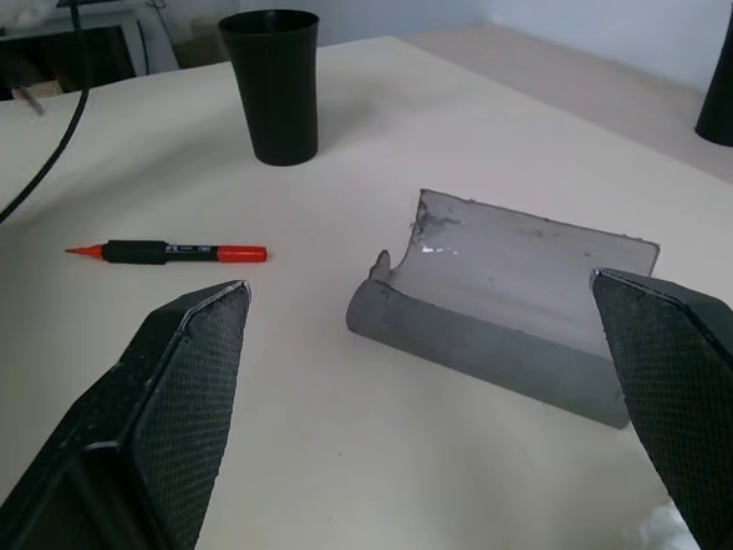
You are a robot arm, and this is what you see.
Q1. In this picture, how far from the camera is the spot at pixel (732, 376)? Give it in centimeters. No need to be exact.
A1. 6 cm

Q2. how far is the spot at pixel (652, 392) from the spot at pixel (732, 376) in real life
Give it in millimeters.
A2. 18 mm

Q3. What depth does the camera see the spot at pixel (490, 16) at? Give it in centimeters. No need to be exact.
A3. 80 cm

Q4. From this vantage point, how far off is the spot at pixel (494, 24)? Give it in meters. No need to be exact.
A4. 0.80 m

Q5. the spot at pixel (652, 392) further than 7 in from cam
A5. no

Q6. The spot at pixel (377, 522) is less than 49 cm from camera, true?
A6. yes

